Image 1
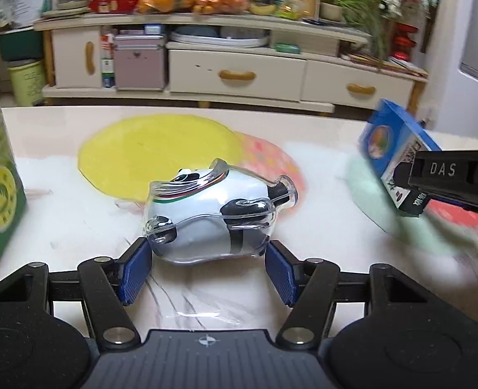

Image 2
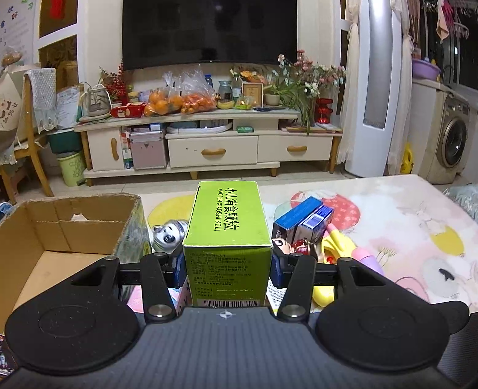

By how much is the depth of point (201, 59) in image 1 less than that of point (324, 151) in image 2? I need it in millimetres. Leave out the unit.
361
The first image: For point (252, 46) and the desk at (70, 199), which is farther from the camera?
point (252, 46)
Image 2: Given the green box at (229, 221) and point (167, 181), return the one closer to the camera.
green box at (229, 221)
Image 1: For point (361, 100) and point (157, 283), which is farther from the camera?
point (361, 100)
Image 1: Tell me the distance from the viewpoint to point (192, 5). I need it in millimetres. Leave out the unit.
1041
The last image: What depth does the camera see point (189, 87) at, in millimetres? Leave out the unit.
1244
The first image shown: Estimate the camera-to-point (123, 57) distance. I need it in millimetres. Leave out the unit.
1133
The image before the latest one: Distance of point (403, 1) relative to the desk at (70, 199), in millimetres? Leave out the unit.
1641
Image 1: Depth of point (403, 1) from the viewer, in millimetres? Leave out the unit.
1150
